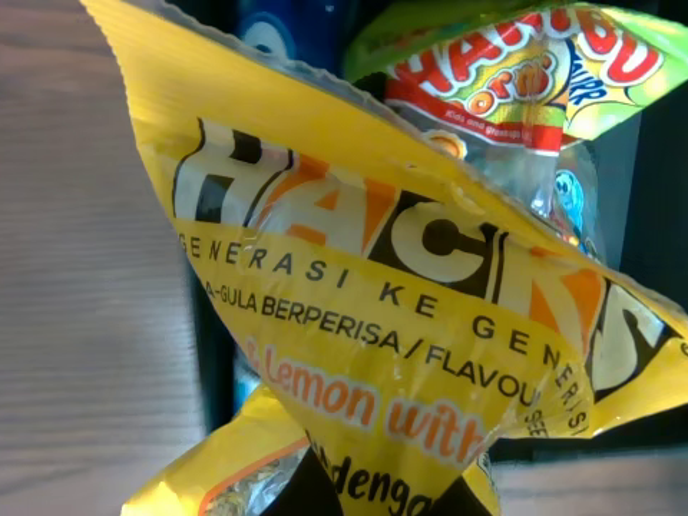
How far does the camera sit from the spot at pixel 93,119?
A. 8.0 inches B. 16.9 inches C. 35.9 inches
A
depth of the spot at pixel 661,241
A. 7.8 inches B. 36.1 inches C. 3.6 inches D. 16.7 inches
A
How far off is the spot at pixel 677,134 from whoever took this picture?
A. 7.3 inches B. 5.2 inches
A
